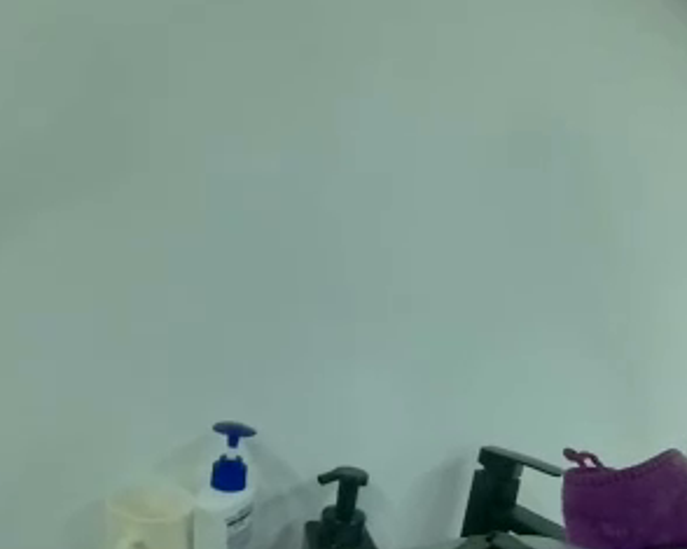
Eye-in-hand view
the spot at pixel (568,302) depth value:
44.5 centimetres
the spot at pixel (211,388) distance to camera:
35.0 centimetres
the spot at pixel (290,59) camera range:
42.2 centimetres
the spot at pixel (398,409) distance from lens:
37.5 centimetres
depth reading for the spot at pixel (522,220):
44.9 centimetres
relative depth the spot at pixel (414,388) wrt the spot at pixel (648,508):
30.8 centimetres
